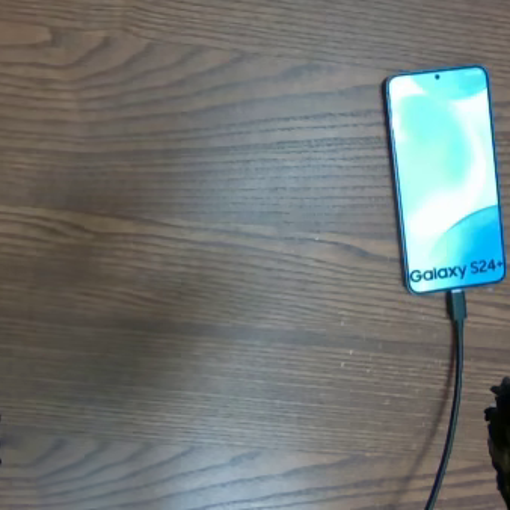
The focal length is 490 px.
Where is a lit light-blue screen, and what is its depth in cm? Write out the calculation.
Pixel: (444, 178)
Opposite edges: (435, 72), (457, 287)
Size in pixels = √((457 − 435)² + (287 − 72)²) = 216 px
Real size ≈ 15.3 cm
Depth = focal length × real size ÷ size in pixels = 490 × 15.3 ÷ 216 = 34.7 cm
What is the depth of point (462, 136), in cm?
34.7
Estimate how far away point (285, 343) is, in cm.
35.7
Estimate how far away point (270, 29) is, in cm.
34.1
